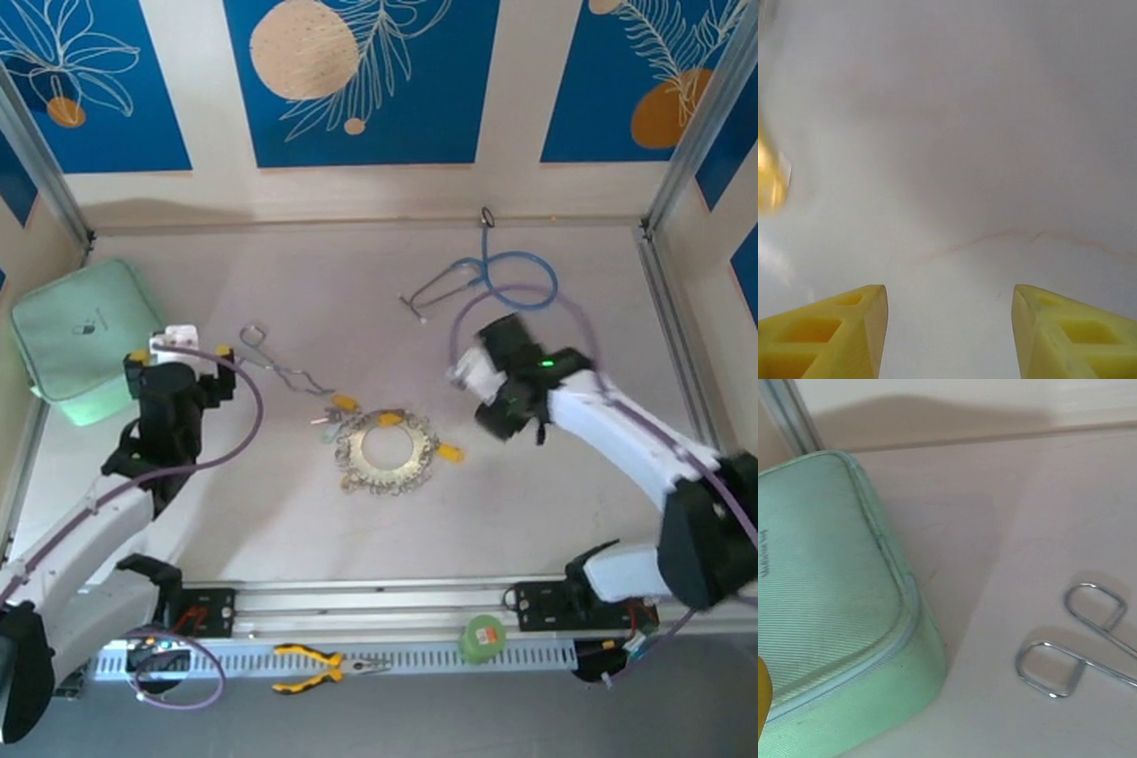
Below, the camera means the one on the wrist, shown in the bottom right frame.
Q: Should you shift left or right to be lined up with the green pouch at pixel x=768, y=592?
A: left
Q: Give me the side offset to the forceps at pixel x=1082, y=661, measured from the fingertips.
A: Should be 9 cm to the right.
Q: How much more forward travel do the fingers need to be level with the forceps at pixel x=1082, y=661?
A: 14 cm.
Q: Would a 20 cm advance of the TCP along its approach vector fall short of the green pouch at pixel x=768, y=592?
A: no
